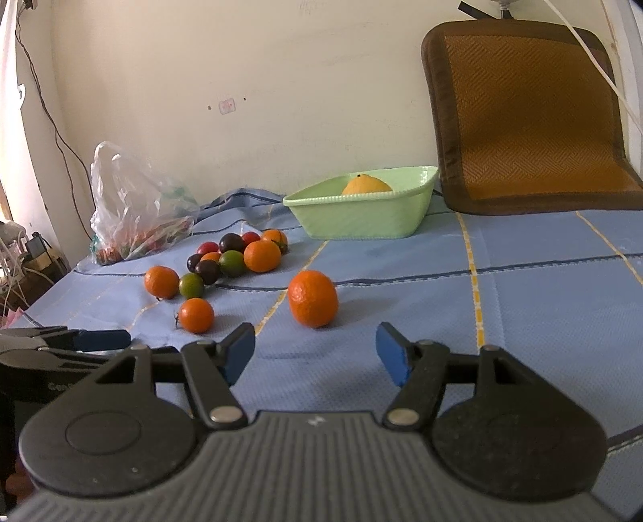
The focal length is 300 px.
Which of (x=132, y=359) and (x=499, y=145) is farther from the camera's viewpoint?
(x=499, y=145)

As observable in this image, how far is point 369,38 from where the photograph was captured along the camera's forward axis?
0.364 meters

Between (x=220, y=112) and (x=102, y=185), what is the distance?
0.891ft

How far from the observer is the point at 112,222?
47.2 cm

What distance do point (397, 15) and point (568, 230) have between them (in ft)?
1.259

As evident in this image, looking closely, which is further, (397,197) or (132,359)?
(397,197)

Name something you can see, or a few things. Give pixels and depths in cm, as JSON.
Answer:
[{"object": "blue tablecloth", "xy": [543, 289], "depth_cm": 16.8}, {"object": "green bowl", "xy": [362, 219], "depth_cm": 30.6}]

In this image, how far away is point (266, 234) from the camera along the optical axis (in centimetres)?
33.7

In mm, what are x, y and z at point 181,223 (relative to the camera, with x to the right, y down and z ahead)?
(-252, -64, 522)

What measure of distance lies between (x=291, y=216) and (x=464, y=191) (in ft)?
0.899

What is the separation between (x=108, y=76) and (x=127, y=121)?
146 millimetres

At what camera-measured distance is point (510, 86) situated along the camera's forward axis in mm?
317

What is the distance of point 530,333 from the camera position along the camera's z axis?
140 millimetres

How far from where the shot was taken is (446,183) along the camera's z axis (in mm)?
421

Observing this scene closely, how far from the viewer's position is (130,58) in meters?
0.462

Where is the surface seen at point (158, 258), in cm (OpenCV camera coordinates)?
(-25.9, 0.1, 44.3)

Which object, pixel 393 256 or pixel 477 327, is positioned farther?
pixel 393 256

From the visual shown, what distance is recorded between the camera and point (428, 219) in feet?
1.089
